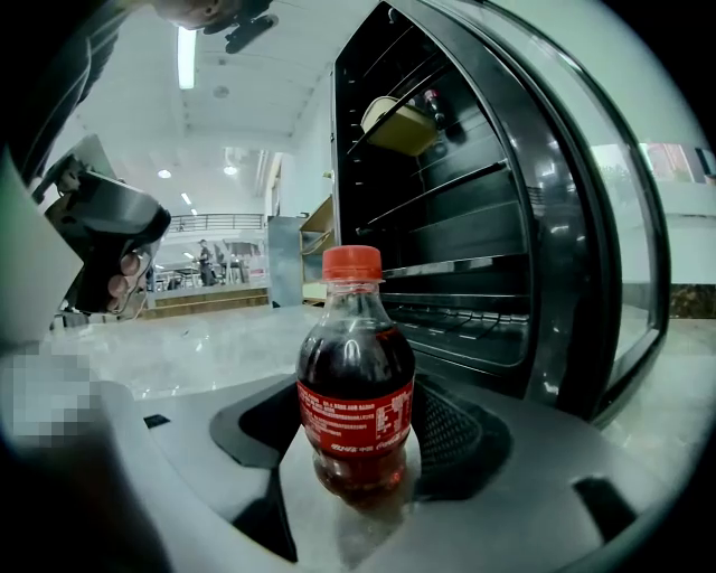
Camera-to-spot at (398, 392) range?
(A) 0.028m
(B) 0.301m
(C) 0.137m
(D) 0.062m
D
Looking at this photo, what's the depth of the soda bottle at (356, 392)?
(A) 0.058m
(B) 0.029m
A
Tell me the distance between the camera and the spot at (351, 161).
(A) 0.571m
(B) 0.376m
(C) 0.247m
B
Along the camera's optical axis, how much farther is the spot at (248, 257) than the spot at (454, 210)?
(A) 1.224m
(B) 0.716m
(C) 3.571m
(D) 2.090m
D
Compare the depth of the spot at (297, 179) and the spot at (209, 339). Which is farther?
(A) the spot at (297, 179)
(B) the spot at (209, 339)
A
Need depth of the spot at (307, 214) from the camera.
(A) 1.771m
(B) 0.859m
A
